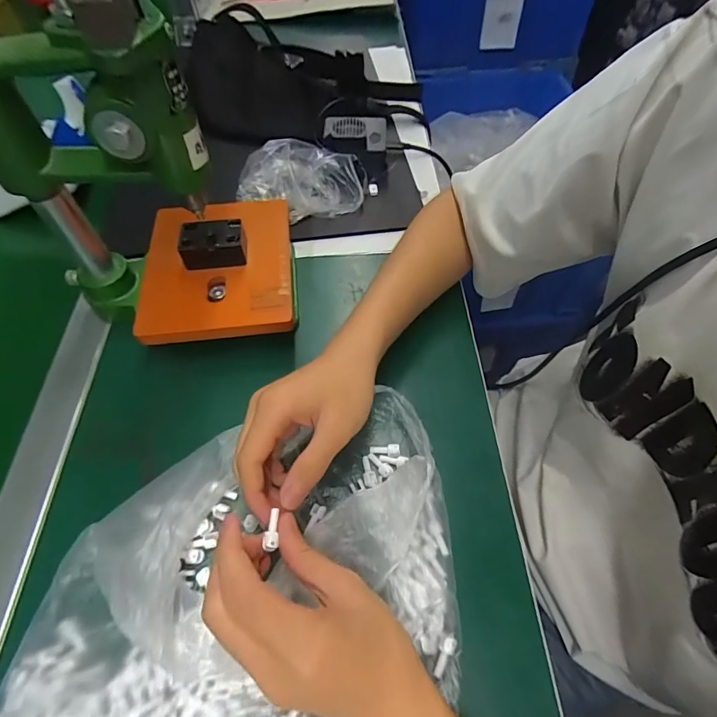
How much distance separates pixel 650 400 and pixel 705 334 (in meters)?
0.064

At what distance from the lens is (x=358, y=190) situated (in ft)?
1.590

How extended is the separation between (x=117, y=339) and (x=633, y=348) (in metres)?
0.411

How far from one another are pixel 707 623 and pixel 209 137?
2.230 feet

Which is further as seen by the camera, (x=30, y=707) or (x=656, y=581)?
(x=656, y=581)

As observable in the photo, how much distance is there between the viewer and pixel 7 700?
251 millimetres

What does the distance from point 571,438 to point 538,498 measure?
0.237 ft

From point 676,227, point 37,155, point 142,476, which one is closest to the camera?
point 676,227

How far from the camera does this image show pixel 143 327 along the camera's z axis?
35.5 centimetres

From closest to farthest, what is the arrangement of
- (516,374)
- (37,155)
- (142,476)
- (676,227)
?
(676,227) < (37,155) < (142,476) < (516,374)

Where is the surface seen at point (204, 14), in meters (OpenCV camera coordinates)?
(-0.299, -0.670, 0.829)

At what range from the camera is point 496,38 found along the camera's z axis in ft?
2.926

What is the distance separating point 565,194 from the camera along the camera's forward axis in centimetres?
28.3

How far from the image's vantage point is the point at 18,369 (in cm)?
58.9

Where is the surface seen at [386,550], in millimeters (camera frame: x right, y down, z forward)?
(18, 123, 274)

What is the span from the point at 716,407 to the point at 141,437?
0.434 metres

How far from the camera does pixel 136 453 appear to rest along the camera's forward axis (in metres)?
0.392

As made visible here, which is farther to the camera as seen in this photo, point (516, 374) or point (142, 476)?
point (516, 374)

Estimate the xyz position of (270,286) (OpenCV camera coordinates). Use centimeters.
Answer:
(-7.8, -6.4, 37.7)

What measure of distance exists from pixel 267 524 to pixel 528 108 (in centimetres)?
108.8

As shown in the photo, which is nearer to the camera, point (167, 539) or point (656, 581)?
point (167, 539)

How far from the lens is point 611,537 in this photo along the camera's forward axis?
34.2cm

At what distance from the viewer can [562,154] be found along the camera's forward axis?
11.13 inches
